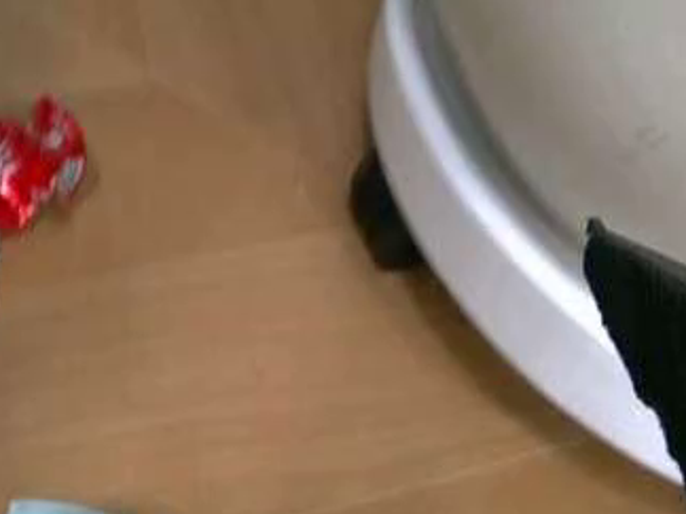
The distance between the lens and the point at column 612, row 377 is 0.336 meters.
Of the point at column 261, row 214 and the point at column 371, row 457, the one farther from the camera is the point at column 261, row 214.
Measured in 3D, the distance from the point at column 543, row 462 to the point at column 612, row 377 is 0.093 meters.
The point at column 26, row 455 is at a depth of 0.358 meters.
Looking through the camera, the point at column 682, row 413 is about 0.109 meters away.
